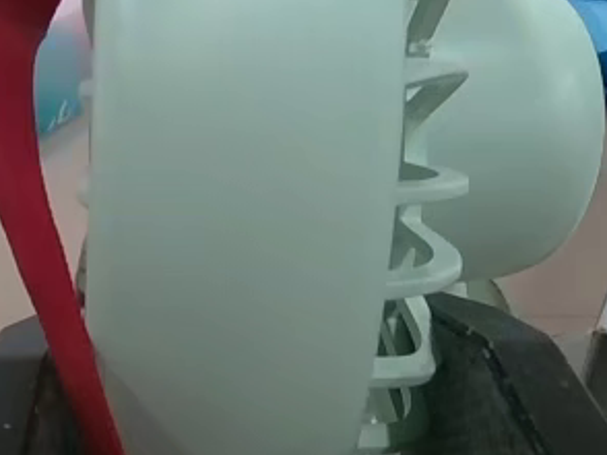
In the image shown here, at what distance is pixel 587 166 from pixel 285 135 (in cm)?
7.0

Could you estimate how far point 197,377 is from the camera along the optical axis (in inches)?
2.64

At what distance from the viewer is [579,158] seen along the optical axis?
12.0 centimetres

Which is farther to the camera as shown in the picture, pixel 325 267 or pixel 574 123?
pixel 574 123

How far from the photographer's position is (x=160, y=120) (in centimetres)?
6.4

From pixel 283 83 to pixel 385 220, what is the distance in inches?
0.54

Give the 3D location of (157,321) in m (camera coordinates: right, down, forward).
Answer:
(-0.012, 0.008, 0.065)

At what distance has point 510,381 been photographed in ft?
0.23

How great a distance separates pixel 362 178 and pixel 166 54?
0.061 ft

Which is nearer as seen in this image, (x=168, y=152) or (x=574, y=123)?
(x=168, y=152)

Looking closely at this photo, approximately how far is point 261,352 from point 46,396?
1.8 centimetres

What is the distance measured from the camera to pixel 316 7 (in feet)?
0.22

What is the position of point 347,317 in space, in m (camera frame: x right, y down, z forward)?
(0.004, 0.007, 0.068)

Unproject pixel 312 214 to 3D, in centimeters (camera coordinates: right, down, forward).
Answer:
(0.1, -0.1, 6.7)

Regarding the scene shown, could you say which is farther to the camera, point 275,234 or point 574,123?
point 574,123

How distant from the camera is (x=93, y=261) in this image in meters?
0.06

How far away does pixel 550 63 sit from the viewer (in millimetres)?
118

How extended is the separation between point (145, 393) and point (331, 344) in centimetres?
1.6

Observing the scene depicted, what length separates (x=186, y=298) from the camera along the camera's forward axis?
2.58 inches

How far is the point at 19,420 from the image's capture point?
0.06 meters
